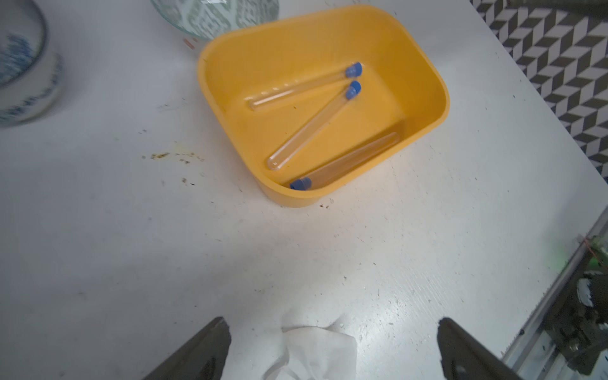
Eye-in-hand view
Give the fingertip-relative position of the white tissue, gripper frame.
a. 0.2 cm right, 11.9 cm down, 5.6 cm forward b. 0.2 cm right, 11.9 cm up, 5.6 cm forward
Answer: a. 0.2 cm right, 11.9 cm down, 5.6 cm forward
